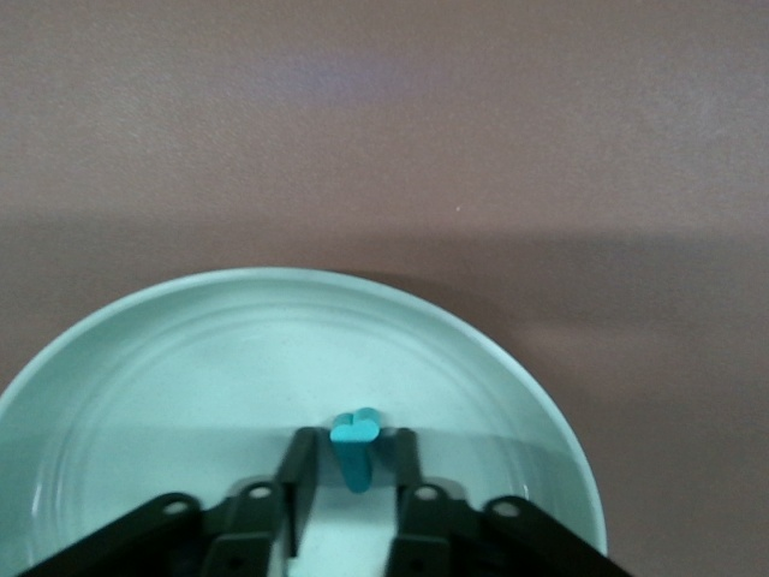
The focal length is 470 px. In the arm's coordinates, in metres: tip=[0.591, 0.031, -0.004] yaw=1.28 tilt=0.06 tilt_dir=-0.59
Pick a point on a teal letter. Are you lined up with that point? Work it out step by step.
Teal letter: at (357, 444)
Going straight down, the gripper lands at: (356, 459)
Error right in the image ≈ 0.002 m
Error up in the image ≈ 0.014 m
Image right, in the arm's axes = (cos(yaw), sin(yaw)) = (cos(1.28), sin(1.28)) = (0.287, 0.958)
Image up, in the arm's axes = (-sin(yaw), cos(yaw)) = (-0.958, 0.287)
Move = error right · image right + error up · image up = 0.002 · (0.287, 0.958) + 0.014 · (-0.958, 0.287) = (-0.013, 0.006) m
New position = tip + move = (0.591, 0.031) + (-0.013, 0.006) = (0.578, 0.037) m
Distance to move = √((-0.013)² + 0.006²) = 0.014 m
Lined up (within 0.02 m)? 0.014 < 0.02, so yes
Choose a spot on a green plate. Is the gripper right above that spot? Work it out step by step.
Green plate: at (144, 361)
Going straight down, the gripper lands at: (356, 459)
Error right in the image ≈ -0.065 m
Error up in the image ≈ 0.041 m
Image right, in the arm's axes = (cos(yaw), sin(yaw)) = (cos(1.28), sin(1.28)) = (0.287, 0.958)
Image up, in the arm's axes = (-sin(yaw), cos(yaw)) = (-0.958, 0.287)
Move = error right · image right + error up · image up = -0.065 · (0.287, 0.958) + 0.041 · (-0.958, 0.287) = (-0.058, -0.051) m
New position = tip + move = (0.591, 0.031) + (-0.058, -0.051) = (0.533, -0.020) m
Distance to move = √((-0.058)² + (-0.051)²) = 0.077 m
Lined up (within 0.02 m)? 0.077 ≥ 0.02, so no
